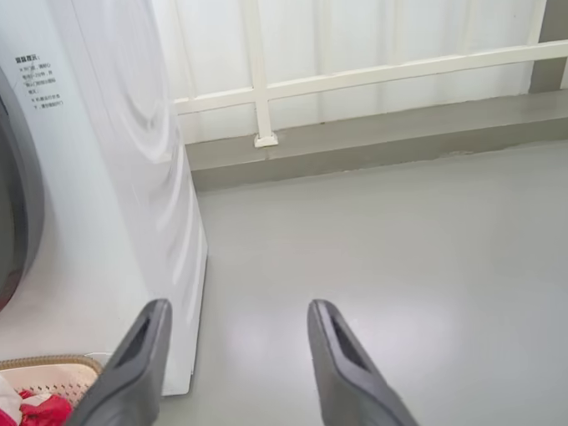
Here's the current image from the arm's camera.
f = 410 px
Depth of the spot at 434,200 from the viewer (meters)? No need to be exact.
Approximately 1.12 m.
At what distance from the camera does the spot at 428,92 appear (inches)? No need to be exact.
I'd estimate 61 in.
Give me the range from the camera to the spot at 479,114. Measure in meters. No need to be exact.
I'd estimate 1.41 m.
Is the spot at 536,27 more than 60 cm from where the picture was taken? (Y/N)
Y
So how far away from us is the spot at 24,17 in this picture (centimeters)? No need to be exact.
The camera is 35 cm from the spot at 24,17.
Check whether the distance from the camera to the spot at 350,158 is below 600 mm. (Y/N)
N
